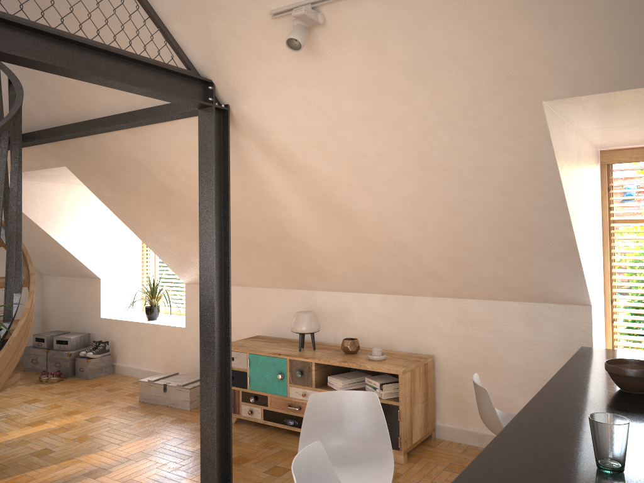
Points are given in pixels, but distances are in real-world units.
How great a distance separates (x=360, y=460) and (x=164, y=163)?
2.69m

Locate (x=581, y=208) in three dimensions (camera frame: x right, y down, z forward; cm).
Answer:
(161, -6, 347)

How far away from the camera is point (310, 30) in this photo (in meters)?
2.78

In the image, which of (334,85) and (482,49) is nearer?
(482,49)

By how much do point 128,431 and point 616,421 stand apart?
399cm

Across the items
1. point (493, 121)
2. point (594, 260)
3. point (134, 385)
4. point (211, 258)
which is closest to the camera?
point (493, 121)

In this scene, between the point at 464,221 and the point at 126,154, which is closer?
the point at 464,221

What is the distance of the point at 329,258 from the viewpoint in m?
4.43

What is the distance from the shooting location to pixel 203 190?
335cm

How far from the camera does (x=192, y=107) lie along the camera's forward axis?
132 inches

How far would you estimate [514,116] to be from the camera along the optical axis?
2.75m

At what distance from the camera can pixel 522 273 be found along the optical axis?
12.2 ft

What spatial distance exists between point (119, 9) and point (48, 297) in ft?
17.4

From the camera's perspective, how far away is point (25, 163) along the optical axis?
501 cm

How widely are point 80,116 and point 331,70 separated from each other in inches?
85.9

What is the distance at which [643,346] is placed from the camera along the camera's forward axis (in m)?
4.03

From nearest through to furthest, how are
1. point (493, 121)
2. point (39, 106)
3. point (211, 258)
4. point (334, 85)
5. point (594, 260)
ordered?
point (493, 121)
point (334, 85)
point (211, 258)
point (594, 260)
point (39, 106)

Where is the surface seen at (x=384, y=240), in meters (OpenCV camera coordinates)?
(0.45, 0.16, 3.98)

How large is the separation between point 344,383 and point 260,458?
2.60 feet

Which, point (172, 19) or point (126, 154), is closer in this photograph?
point (172, 19)

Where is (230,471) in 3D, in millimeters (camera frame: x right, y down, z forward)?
(-552, 1529, 3361)

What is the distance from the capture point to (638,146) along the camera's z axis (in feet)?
13.3

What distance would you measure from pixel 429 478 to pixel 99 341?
4372mm
